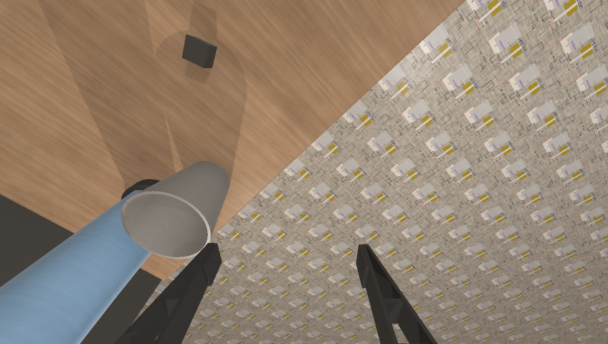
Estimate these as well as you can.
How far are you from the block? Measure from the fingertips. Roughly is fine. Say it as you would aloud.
Twenty-three centimetres.
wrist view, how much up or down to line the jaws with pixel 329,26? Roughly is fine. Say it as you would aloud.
Thirteen centimetres up.
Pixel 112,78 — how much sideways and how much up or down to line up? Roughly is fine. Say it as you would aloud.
Twenty-three centimetres left and eight centimetres up.
